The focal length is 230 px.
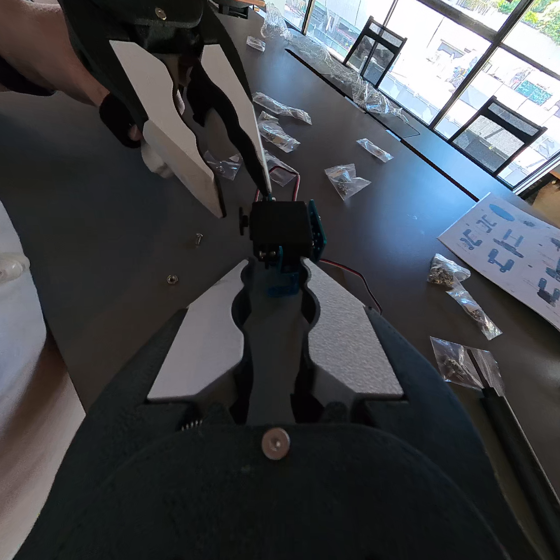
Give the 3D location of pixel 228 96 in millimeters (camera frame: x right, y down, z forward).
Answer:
(-35, -127, 162)

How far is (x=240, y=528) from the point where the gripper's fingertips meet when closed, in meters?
0.126

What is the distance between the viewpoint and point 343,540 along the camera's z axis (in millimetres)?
38

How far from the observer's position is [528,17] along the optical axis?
2.095 m

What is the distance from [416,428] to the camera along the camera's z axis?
56 millimetres

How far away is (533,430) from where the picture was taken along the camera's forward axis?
199 mm

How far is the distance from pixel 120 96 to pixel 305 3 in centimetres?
507.7

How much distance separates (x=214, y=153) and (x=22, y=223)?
150 millimetres

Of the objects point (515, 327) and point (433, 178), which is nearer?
point (515, 327)

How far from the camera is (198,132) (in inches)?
11.23

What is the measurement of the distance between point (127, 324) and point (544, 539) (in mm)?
308

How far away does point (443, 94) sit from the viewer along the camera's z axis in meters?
2.707

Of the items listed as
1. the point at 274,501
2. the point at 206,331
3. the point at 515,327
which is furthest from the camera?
the point at 515,327

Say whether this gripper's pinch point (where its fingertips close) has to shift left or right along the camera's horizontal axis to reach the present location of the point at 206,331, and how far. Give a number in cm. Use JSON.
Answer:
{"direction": "left", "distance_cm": 2.5}

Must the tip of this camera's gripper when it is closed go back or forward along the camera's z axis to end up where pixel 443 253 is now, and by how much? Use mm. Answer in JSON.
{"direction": "forward", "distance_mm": 150}

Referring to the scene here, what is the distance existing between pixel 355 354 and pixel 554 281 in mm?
431

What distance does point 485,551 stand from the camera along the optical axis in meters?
0.037

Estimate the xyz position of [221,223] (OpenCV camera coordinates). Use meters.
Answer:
(-0.055, -0.053, 0.221)

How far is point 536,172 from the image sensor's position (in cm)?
233.0

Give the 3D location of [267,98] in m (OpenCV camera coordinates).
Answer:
(-0.020, -0.295, 0.382)

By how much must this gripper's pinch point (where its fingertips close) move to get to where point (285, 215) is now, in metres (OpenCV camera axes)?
(0.005, -0.032, 0.010)

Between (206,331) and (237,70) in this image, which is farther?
(237,70)

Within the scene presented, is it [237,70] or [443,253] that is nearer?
[237,70]

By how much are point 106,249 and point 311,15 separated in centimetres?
498.2

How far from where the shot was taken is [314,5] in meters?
3.294

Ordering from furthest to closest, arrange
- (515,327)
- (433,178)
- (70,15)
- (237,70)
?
(433,178) > (515,327) > (237,70) > (70,15)

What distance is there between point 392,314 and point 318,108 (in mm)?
412
